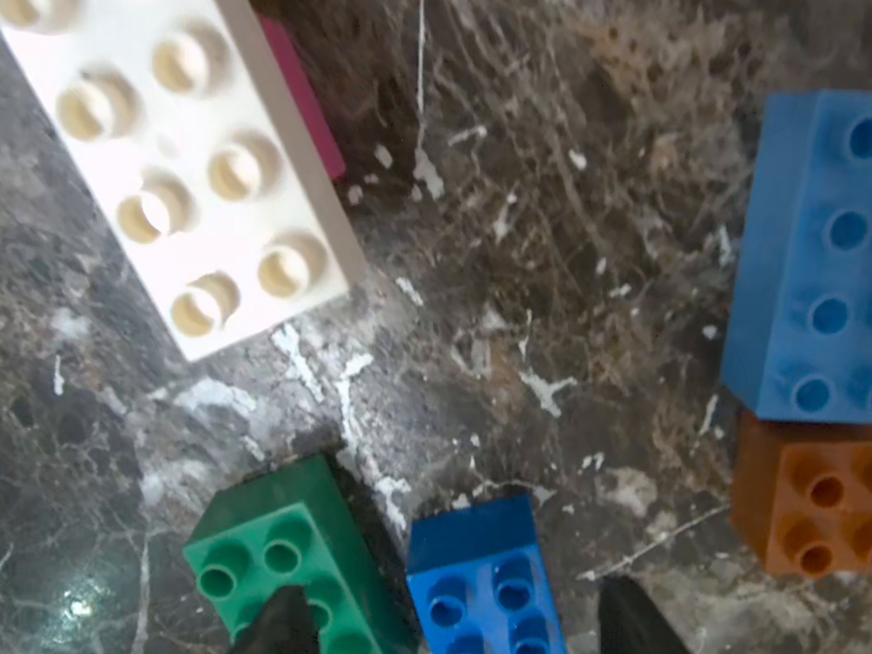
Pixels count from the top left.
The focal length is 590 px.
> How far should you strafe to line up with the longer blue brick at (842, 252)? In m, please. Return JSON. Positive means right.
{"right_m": 0.074}
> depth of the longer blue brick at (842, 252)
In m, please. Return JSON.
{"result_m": 0.113}
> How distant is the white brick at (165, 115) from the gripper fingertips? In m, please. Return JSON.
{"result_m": 0.087}
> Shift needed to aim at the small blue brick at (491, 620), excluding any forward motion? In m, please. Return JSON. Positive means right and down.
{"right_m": 0.008, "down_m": 0.041}
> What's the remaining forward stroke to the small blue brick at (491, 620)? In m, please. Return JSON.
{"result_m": 0.029}
